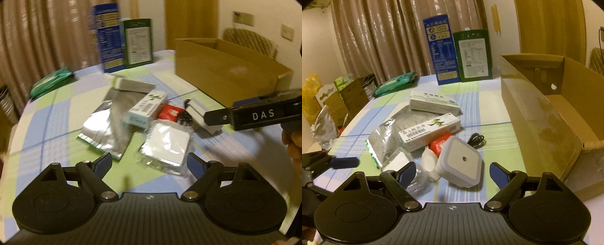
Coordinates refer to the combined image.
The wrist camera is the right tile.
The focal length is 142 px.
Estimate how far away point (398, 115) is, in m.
0.294
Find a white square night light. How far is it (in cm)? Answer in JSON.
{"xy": [462, 160], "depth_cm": 18.9}
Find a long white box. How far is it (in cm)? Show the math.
Location: (434, 103)
Endpoints: (410, 99), (459, 106)
Size in the image = sqrt((459 - 410)^2 + (106 - 99)^2) = 49 px
Actual size: about 11.7 cm
Distance = focal length * actual size / size in the image = 142 * 11.7 / 49 = 33.9 cm
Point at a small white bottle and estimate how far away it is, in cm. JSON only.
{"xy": [430, 165], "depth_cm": 22.2}
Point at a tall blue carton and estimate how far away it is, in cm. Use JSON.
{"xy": [442, 49], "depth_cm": 44.2}
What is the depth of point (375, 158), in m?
0.256
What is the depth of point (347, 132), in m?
0.405
